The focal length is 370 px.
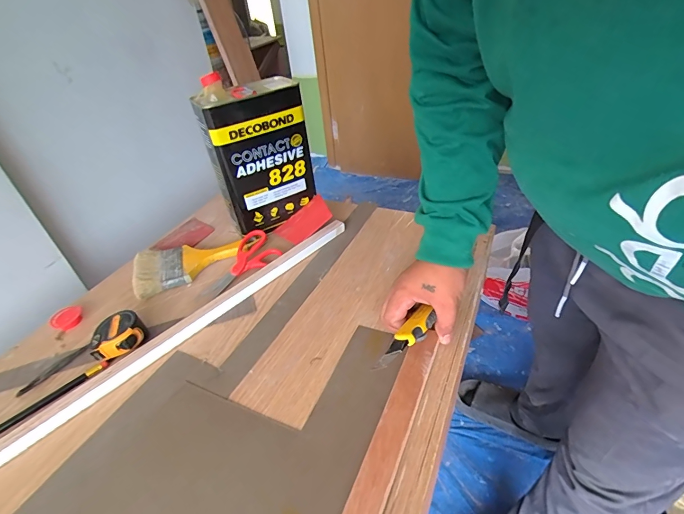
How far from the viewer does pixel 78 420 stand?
0.442 metres

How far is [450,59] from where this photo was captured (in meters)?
0.360

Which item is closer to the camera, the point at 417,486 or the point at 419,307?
the point at 417,486

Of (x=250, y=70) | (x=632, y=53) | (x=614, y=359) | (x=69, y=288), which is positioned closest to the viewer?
(x=632, y=53)

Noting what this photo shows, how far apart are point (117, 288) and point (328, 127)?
167.4 cm

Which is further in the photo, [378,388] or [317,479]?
[378,388]

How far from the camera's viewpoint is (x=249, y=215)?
66.8 centimetres

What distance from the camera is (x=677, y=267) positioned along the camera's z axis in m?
0.207

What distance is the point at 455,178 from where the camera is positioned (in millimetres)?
410

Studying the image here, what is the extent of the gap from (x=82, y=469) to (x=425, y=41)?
571 millimetres

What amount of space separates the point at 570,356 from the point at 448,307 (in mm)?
395

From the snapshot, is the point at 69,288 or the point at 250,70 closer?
the point at 69,288

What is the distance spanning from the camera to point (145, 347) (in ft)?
1.616

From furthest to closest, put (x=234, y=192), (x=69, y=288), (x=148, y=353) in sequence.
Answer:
(x=69, y=288) > (x=234, y=192) > (x=148, y=353)

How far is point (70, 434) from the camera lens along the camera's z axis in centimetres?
42.9

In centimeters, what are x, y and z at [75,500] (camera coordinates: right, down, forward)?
(-27.4, 25.0, 37.8)

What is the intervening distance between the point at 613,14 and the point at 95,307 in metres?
0.702

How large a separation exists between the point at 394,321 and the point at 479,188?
0.601 ft

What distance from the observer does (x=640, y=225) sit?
19.9 cm

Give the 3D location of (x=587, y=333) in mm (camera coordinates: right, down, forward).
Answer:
(394, 122, 591)

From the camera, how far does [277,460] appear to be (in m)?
0.376

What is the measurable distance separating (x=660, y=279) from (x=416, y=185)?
1.850 metres

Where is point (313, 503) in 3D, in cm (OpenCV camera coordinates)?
(-2.7, 23.0, 34.5)
